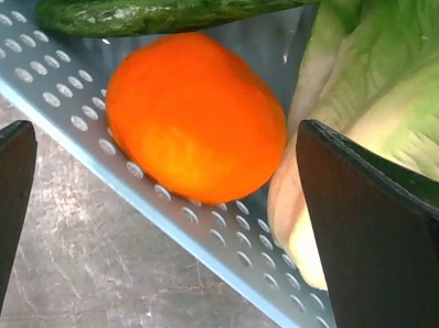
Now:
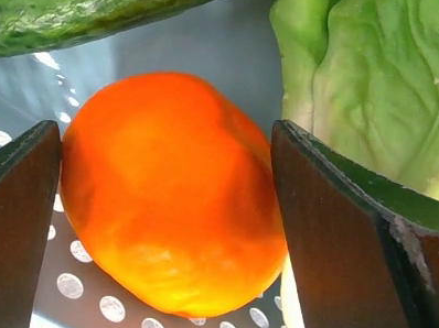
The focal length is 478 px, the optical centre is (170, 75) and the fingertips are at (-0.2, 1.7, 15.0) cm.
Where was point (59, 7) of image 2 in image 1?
[155, 9]
